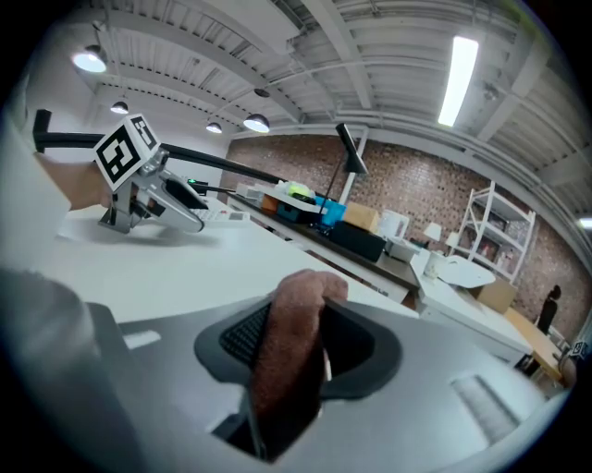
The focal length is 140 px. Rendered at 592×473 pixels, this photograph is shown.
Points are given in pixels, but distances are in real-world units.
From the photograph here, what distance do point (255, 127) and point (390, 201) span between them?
2.898 meters

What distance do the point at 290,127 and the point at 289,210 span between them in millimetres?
3602

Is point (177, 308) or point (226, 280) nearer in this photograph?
point (177, 308)

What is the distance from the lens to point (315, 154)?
297.1cm

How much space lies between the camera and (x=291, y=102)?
260.8 cm

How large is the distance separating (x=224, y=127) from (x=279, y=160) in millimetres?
3231

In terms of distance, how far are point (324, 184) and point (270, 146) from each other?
7.569 ft

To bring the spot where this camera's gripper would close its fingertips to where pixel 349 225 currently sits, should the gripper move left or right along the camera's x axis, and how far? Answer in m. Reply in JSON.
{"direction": "right", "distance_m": 0.200}

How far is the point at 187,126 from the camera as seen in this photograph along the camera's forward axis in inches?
134.79

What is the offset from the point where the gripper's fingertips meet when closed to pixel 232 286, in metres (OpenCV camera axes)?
(-0.072, 0.016, 0.049)

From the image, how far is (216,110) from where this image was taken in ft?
10.766

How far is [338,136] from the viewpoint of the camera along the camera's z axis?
2.634 m

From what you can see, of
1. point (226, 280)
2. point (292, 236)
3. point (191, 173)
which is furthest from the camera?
point (191, 173)

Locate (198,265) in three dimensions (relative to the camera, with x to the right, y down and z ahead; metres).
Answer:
(-0.135, 0.047, 0.165)

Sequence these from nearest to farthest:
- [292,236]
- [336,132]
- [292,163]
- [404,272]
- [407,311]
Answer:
[407,311] → [404,272] → [292,236] → [336,132] → [292,163]

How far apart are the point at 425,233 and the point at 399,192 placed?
1.017 m

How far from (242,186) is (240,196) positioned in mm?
76

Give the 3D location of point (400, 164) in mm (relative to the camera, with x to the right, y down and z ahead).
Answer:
(1825, -1164, 1986)

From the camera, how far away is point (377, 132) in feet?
6.993

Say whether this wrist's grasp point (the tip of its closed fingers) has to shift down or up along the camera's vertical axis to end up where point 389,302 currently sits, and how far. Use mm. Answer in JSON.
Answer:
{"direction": "down", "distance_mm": 81}

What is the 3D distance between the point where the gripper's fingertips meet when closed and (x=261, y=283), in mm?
87

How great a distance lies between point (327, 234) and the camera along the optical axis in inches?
22.23

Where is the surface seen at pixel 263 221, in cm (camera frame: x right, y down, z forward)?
(-18.2, -5.2, 73.6)

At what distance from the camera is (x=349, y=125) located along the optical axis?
90.55 inches

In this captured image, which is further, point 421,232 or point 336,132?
point 336,132

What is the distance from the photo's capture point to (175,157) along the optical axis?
0.639m

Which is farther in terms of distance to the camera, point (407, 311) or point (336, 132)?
point (336, 132)
